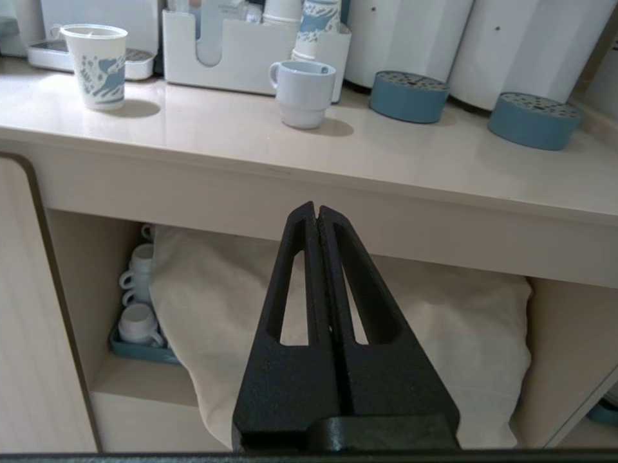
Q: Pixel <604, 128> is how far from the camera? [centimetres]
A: 72.4 centimetres
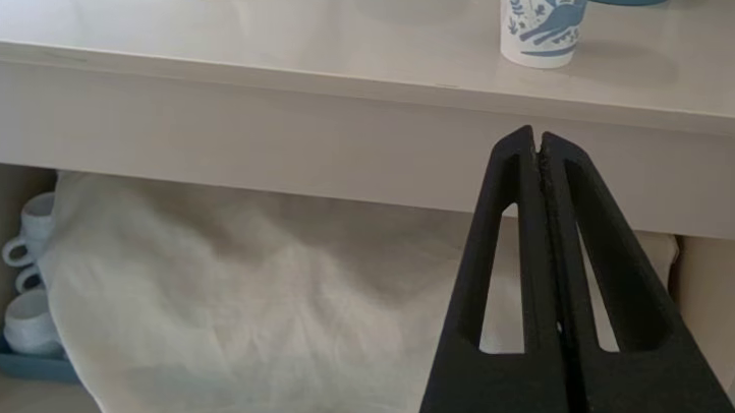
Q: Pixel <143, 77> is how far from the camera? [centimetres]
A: 46.6 centimetres
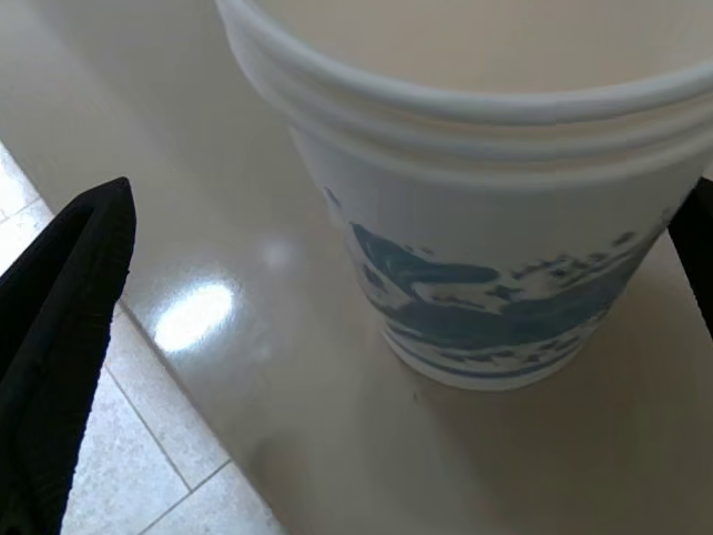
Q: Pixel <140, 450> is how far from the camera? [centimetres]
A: 111.7 centimetres
